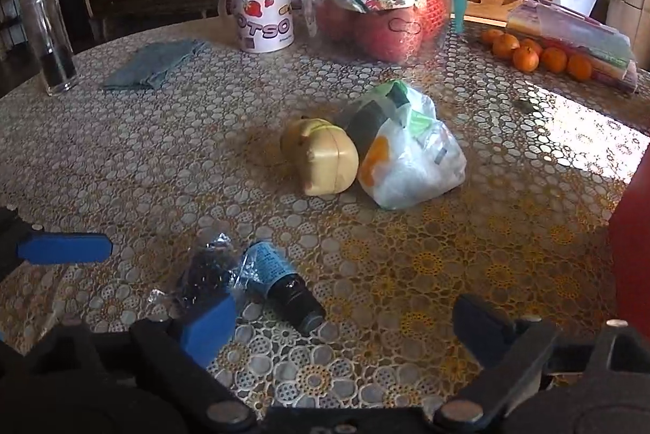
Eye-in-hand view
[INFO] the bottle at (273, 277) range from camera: 0.224 m
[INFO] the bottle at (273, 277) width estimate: 0.023 m
